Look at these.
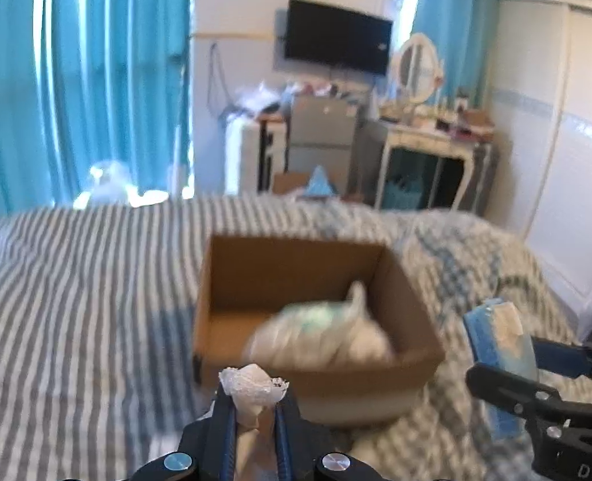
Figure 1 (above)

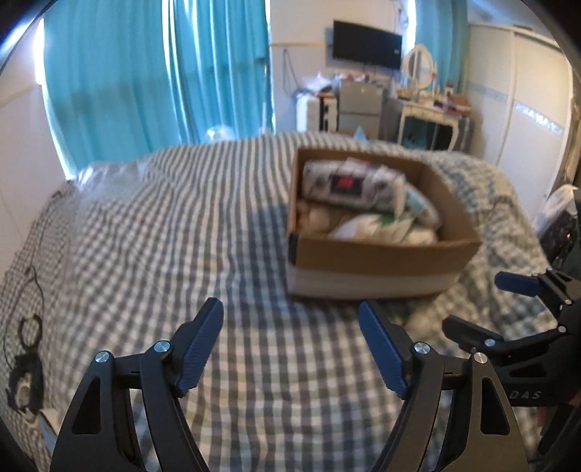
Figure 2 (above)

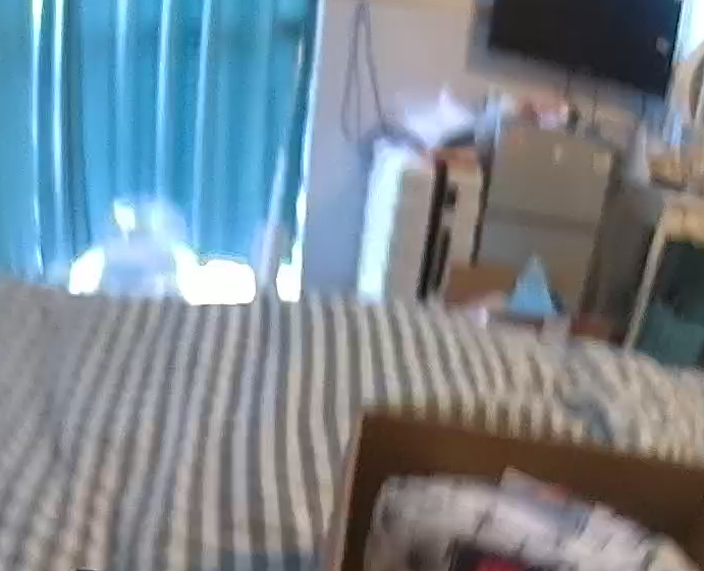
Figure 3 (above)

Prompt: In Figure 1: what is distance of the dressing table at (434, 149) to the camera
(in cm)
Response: Estimated at 206.6 cm.

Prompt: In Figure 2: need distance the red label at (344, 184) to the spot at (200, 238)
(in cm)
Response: About 20.9 cm, straight-line.

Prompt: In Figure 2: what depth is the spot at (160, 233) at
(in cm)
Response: Estimated at 30.3 cm.

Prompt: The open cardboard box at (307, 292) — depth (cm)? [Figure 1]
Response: Its depth is about 43.0 cm.

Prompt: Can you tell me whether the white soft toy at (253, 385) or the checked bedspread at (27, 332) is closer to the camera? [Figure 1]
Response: Closer: the white soft toy

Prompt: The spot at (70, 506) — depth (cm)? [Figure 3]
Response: It's about 31.1 cm away.

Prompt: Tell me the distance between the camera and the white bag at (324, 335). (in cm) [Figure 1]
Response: It's 30.8 cm away.

